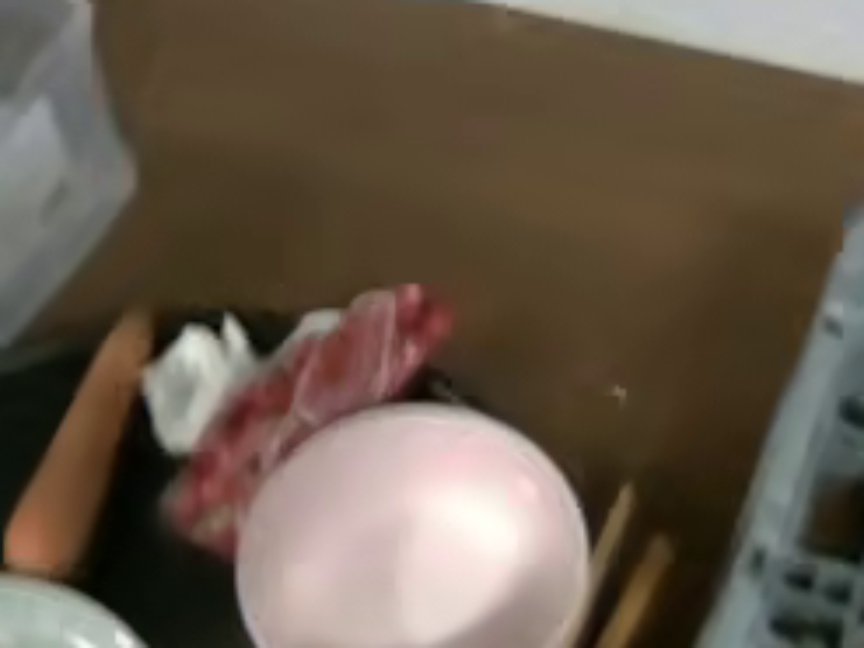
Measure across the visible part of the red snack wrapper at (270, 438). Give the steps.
Real span ≈ 13.6 cm
Edge pixels: (176, 527), (426, 292)
Span in the image = sqrt((426 - 176)^2 + (527 - 292)^2) = 343 px
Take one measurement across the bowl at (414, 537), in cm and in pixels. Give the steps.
Real span ≈ 12.0 cm
Edge pixels: (239, 570), (585, 570)
Span in the image = 585 - 239 = 346 px
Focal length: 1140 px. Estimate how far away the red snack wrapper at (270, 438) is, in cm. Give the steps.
Distance = focal length * real span / span in the image = 1140 * 13.6 / 343 = 45.2 cm
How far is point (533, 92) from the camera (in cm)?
60.0
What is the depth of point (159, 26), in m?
0.667
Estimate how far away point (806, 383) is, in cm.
35.5
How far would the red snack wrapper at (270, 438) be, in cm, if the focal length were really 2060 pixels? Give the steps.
Distance = focal length * real span / span in the image = 2060 * 13.6 / 343 = 81.7 cm
